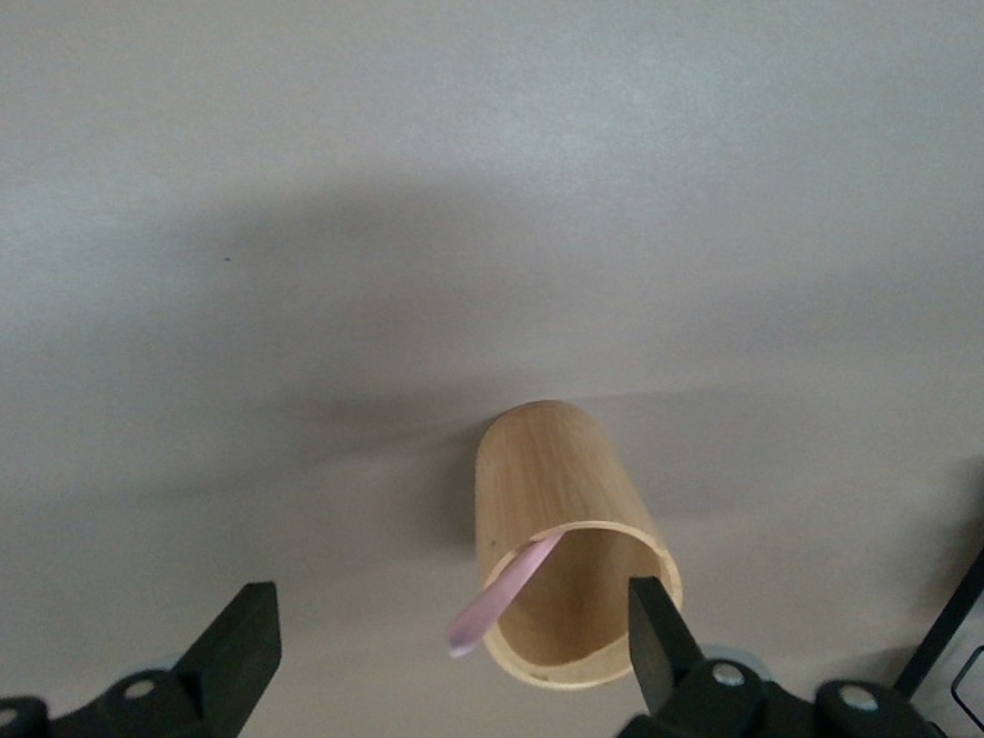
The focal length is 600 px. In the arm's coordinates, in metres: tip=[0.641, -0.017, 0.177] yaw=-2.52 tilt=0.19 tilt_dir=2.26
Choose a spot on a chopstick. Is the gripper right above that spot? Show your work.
Chopstick: pixel (495, 598)
Going straight down, the gripper lands at: (468, 384)
Gap right in the image: about 0.011 m
Gap up in the image: about -0.025 m
Image right, in the arm's axes = (cos(yaw), sin(yaw)) = (cos(-2.52), sin(-2.52)) = (-0.813, -0.582)
Image up, in the arm's axes = (-sin(yaw), cos(yaw)) = (0.582, -0.813)
Move = gap right * image right + gap up * image up = 0.011 * (-0.813, -0.582) + (-0.025) * (0.582, -0.813) = (-0.023, 0.014) m
New position = tip + move = (0.641, -0.017) + (-0.023, 0.014) = (0.618, -0.003) m
Distance to move = sqrt((-0.023)^2 + 0.014^2) = 0.027 m
Lined up (within 0.02 m)? 0.027 >= 0.02, so no
